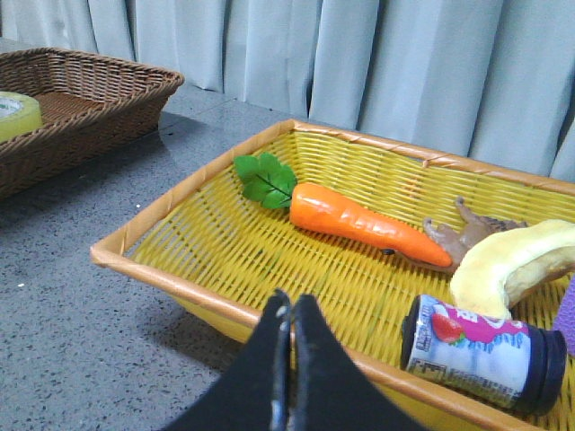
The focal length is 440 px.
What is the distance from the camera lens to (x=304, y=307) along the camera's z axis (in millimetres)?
102

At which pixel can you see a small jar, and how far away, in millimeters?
(481, 352), 239 millimeters

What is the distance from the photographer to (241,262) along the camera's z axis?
342mm

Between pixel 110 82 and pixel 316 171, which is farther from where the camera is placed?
pixel 110 82

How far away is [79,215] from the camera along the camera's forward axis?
390 mm

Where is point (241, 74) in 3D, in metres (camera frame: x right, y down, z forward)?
(-0.081, -0.216, 0.722)

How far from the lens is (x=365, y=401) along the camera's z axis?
0.068m

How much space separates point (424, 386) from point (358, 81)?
517 millimetres

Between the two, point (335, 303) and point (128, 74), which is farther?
point (128, 74)

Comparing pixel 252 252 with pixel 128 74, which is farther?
pixel 128 74

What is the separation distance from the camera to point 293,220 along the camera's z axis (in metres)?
0.386

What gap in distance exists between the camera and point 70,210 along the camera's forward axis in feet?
1.297

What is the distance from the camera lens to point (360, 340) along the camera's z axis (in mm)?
292

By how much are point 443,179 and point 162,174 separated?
288 mm

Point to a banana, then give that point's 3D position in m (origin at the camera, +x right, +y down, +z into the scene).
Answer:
[512, 260], at (0.157, 0.039, 0.314)

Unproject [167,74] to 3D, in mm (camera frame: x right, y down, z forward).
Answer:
(-159, -170, 570)

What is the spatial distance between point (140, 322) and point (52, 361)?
5.3cm

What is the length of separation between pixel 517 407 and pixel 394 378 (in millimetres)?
98

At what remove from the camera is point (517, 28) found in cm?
53.3
